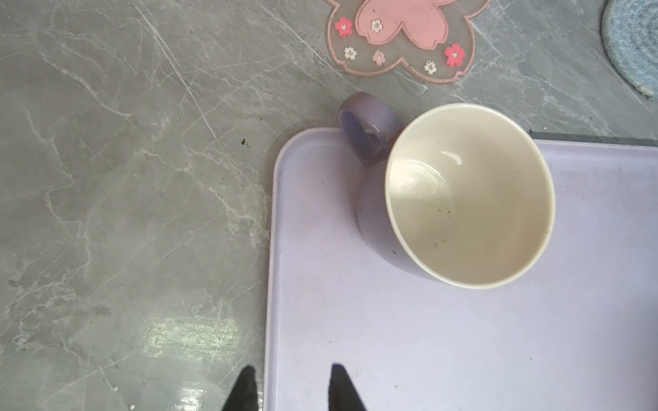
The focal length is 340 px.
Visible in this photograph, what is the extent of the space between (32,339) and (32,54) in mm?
197

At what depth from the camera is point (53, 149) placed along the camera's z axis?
9.05 inches

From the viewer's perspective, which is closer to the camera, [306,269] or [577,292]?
[306,269]

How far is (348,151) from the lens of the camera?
259 mm

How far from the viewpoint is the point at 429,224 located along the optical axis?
0.258 meters

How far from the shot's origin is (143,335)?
228mm

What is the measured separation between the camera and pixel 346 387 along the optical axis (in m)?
0.086

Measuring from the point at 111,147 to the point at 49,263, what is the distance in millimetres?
88

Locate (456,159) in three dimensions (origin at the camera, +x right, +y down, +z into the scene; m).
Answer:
(0.082, -0.029, 0.232)

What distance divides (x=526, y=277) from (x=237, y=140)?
236mm

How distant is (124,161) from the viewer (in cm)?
23.7

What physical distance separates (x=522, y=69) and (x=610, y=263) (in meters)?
0.155

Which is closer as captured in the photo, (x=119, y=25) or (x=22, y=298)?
(x=22, y=298)

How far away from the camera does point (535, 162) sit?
7.30 inches

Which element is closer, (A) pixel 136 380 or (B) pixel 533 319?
(A) pixel 136 380

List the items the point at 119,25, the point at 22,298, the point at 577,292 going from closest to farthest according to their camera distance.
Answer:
the point at 22,298, the point at 119,25, the point at 577,292

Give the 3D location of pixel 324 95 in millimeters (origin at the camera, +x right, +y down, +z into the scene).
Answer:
(-4, -81, 264)

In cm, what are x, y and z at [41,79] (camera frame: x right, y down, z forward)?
(-21.8, -9.0, 23.3)

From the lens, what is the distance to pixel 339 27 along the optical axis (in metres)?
0.270

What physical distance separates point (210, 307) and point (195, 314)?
0.011 metres

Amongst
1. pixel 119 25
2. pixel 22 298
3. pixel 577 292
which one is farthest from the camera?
pixel 577 292

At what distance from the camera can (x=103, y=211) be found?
23.1 centimetres

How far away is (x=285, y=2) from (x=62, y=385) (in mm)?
309
